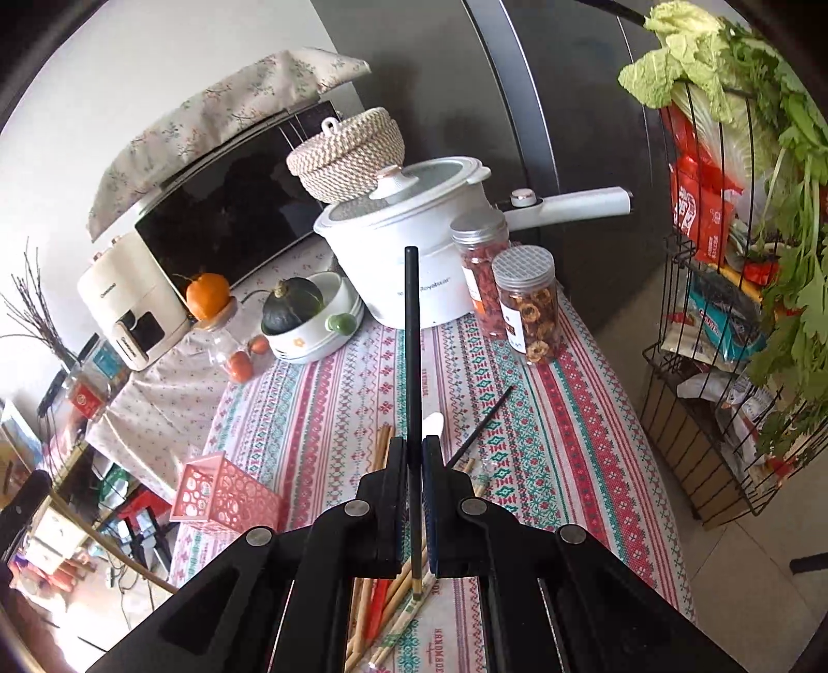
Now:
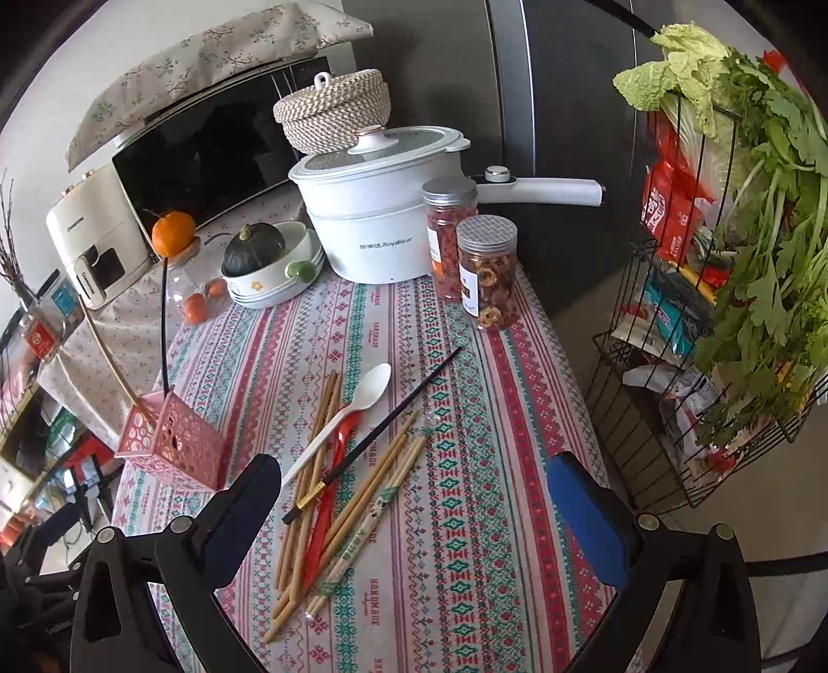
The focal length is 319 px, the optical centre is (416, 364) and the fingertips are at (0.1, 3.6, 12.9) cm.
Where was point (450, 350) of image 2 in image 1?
[501, 391]
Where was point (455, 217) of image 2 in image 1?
[489, 253]
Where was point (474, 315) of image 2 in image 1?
[522, 352]
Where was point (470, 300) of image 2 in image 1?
[515, 337]
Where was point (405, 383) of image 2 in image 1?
[459, 430]
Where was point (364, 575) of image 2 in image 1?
[428, 626]
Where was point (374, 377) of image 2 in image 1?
[428, 428]
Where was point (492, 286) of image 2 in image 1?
[537, 321]
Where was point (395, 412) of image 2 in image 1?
[451, 461]
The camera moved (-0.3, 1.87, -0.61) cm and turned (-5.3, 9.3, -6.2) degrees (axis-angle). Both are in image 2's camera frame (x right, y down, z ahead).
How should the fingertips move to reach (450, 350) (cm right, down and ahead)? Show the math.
Match in image 1: (501, 391)
Lens distortion: small
With the camera's turn undone = (501, 391) rotated by (5.3, -9.3, 6.2) degrees = (446, 367)
Parallax in y = 367 − 350 = 17 px
Pixels from centre = 367 − 364 = 3 px
Depth = (focal length × move down − pixels from centre × move ahead) ÷ parallax = (319 × 1.87 − 3 × (-0.61)) ÷ 17 = (596.53 − (-1.83)) ÷ 17 = 598.36 ÷ 17 = 35.2 cm
Right of the camera = (x − centre x) × depth ÷ focal length = (450 − 416) × 35.2 ÷ 319 = 3.8 cm
Down from the camera = (y − centre y) × depth ÷ focal length = (350 − 364) × 35.2 ÷ 319 = -1.5 cm
From the fingertips = (right, down, depth) − fingertips = (3.8, -1.5, 35.2) − (0.1, 3.6, 12.9) = (3.7, -5.1, 22.3) cm
Between the fingers? no
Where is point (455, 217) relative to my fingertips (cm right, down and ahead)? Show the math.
Match in image 1: (489, 253)
Lens distortion: too large to triangulate
Estimated depth ≈ 29.4 cm
Right of the camera ≈ 3.9 cm
Down from the camera ≈ -14.7 cm
From the fingertips = (right, down, depth) − fingertips = (3.9, -14.7, 29.4) − (0.1, 3.6, 12.9) = (3.8, -18.3, 16.5) cm
Between the fingers? no
